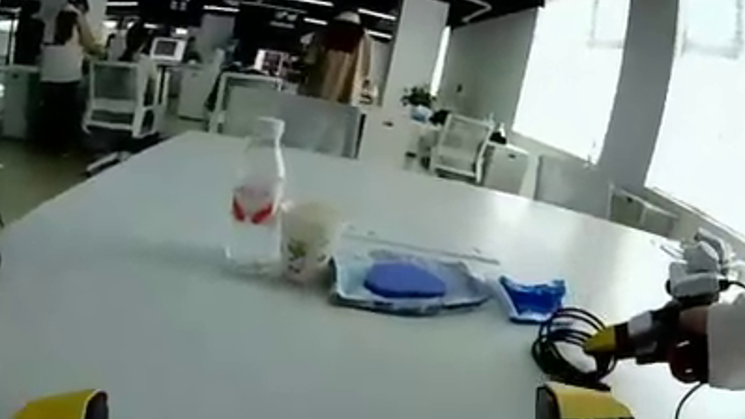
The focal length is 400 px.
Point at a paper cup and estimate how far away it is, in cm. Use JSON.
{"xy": [313, 225], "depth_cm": 42.5}
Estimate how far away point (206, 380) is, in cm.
28.3
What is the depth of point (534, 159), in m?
3.724
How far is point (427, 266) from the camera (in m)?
0.533
